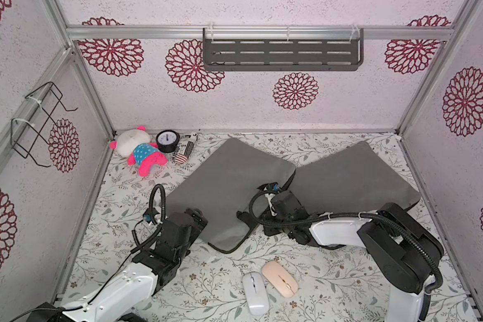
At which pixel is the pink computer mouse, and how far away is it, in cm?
(278, 277), 85.0 cm
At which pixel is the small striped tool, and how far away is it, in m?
(181, 157), 1.114 m
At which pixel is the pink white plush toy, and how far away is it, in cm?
(135, 144), 110.1 cm
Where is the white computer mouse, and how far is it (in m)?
(255, 290), 0.827 m
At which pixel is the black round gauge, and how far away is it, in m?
(167, 140), 1.177 m
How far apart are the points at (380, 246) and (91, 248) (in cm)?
81.3
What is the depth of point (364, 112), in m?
1.228
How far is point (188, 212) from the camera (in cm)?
80.9
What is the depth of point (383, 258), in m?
0.520
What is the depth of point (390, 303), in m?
0.611
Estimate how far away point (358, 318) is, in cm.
80.8
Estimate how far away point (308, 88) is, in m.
1.139
